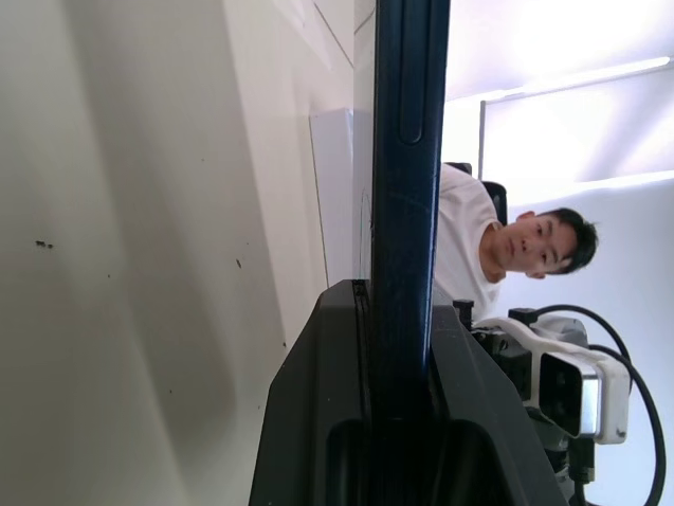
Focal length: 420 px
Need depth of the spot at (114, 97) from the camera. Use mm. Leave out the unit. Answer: 100
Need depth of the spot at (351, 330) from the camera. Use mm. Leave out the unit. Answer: 73
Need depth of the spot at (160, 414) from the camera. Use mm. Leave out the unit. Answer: 99
